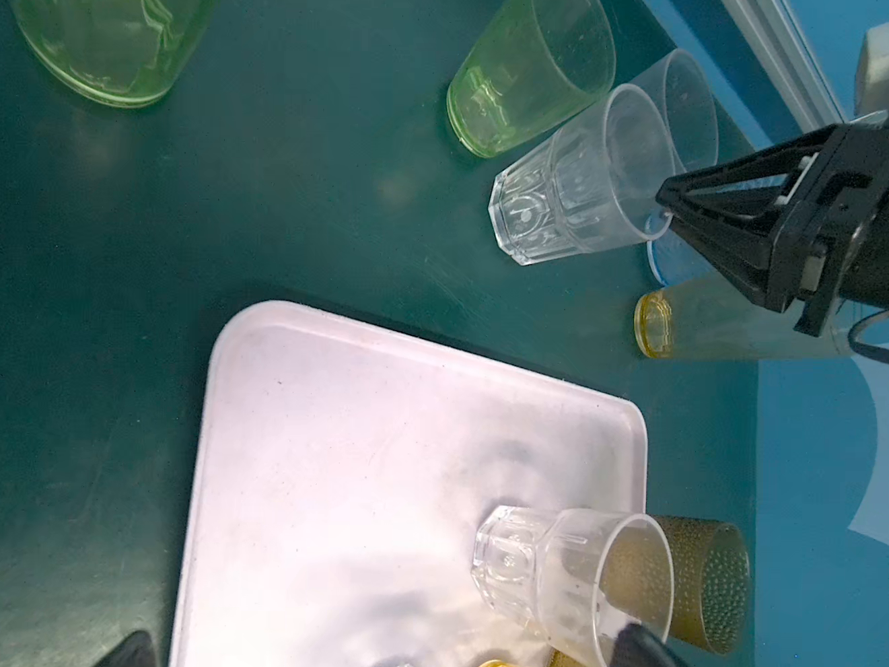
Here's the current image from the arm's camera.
How much distance separates the camera from the tray seen at x=373, y=435? Tell me briefly. 25.4 centimetres from the camera.
If I wanted my jaws lined up with the tray seen at x=373, y=435, how far would I slide sideways? Answer in a sentence. I'd say 0.7 centimetres to the left.
